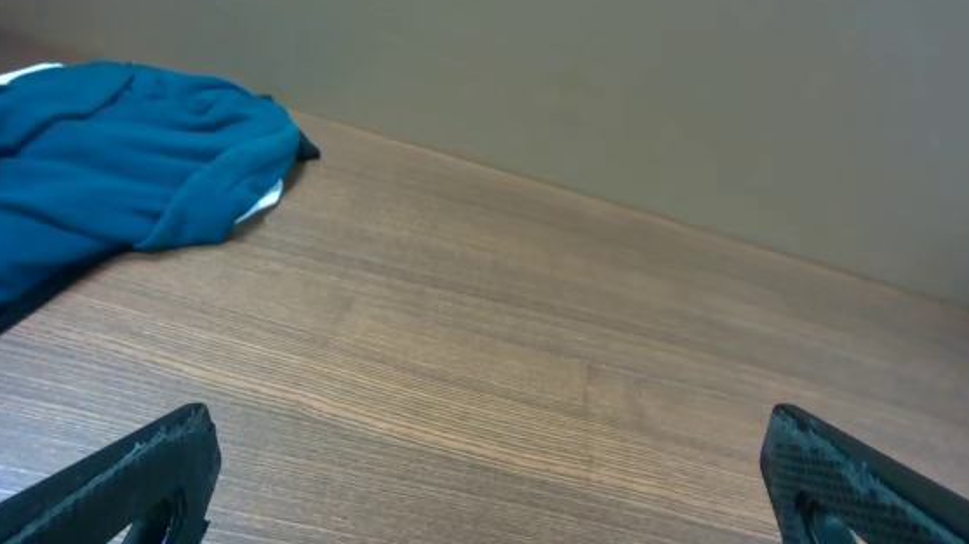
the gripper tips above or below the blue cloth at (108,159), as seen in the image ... below
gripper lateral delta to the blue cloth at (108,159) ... 25.7 cm to the left
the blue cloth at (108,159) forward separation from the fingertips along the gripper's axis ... 28.3 cm
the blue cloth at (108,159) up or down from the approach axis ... down
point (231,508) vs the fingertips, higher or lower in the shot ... lower
